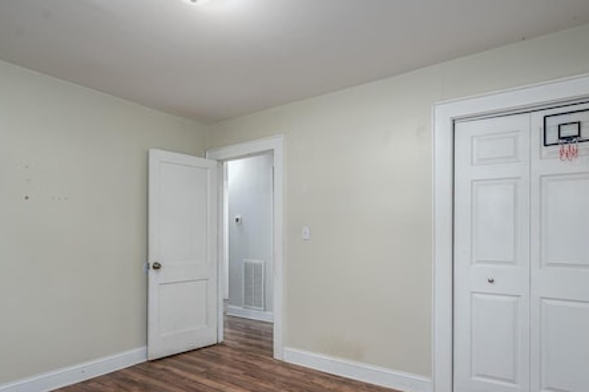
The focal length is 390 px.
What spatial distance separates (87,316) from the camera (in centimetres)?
321

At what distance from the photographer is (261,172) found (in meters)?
5.79

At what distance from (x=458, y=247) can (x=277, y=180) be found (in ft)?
5.81

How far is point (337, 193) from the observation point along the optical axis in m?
3.52

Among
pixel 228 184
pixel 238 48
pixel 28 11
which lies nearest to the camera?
pixel 28 11

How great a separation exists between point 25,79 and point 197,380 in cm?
277

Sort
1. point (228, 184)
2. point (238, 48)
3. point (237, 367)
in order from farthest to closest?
point (228, 184) > point (237, 367) > point (238, 48)

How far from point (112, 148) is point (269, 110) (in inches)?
61.5

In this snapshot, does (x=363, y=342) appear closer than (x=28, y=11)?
No

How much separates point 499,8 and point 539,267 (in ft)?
5.37

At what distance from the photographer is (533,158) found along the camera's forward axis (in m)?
2.76

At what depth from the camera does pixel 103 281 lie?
11.0ft

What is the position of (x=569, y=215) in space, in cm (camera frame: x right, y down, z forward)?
(175, 14, 261)

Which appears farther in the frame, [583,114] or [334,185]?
[334,185]

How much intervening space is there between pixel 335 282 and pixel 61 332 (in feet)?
7.71

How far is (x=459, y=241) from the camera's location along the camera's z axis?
2958 millimetres

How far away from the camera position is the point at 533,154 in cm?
276

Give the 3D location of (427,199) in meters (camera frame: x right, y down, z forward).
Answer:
(1.01, 0.04, 3.06)

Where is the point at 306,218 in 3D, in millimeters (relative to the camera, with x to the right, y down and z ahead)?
(104, 223, 3686)

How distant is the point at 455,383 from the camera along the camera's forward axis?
2.86m

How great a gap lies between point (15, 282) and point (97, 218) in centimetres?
83

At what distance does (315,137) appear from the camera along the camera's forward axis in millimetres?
3706

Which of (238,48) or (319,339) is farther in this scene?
(319,339)
